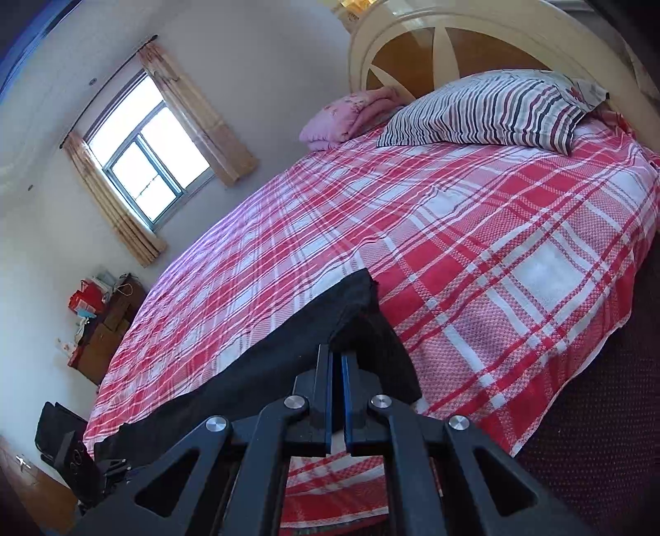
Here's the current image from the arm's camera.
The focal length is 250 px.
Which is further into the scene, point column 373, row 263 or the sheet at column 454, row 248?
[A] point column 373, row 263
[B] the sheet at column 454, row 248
A
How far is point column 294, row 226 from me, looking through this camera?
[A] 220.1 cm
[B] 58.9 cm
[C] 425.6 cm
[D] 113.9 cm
B
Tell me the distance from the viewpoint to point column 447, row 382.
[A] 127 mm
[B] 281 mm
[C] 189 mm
A
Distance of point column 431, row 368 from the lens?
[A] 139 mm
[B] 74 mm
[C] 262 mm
A
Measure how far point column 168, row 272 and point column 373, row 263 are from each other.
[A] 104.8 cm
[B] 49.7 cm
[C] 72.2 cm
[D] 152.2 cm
D
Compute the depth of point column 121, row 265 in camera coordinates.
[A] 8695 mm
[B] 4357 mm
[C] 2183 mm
C
